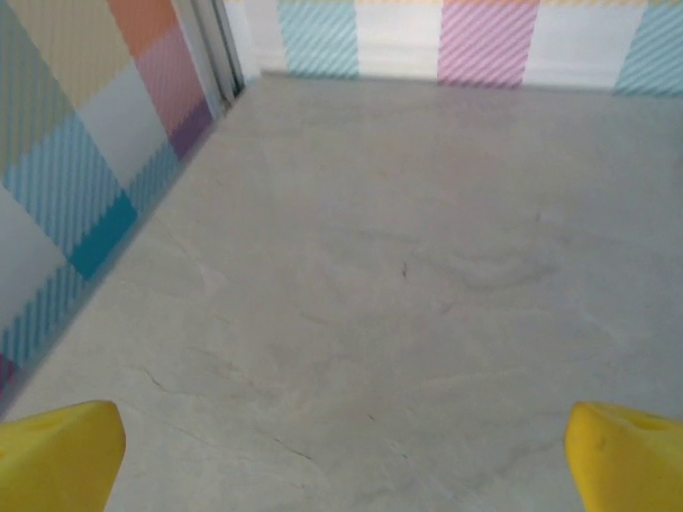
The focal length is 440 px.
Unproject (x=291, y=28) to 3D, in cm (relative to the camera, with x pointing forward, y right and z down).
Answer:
(48.3, -5.5, -24.9)

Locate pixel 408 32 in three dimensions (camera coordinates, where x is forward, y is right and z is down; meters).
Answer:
(0.451, 0.068, -0.230)

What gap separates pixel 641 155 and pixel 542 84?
0.131 metres

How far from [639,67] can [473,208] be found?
9.32 inches

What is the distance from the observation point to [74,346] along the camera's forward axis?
0.987 ft

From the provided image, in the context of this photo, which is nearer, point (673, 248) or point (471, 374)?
point (471, 374)

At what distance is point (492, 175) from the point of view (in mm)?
374

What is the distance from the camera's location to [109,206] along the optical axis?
407 millimetres

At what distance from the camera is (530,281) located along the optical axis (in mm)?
302

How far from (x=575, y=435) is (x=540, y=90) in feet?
1.458

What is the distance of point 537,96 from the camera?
44.4 cm

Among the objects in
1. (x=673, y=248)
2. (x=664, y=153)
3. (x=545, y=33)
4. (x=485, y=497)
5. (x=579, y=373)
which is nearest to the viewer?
(x=485, y=497)

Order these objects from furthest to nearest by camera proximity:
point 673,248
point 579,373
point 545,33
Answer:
point 545,33, point 673,248, point 579,373

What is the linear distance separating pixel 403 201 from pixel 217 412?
0.698 ft

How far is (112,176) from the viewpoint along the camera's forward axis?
1.338 ft

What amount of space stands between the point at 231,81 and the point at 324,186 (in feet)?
0.785

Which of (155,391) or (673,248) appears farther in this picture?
(673,248)

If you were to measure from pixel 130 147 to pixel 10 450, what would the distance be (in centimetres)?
41.0

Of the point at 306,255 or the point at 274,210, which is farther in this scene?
the point at 274,210

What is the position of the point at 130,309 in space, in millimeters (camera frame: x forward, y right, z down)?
(317, -153, 39)

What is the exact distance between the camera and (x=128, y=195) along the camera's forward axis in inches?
16.90

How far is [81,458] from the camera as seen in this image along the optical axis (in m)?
0.079

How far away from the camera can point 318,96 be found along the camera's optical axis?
1.585 feet
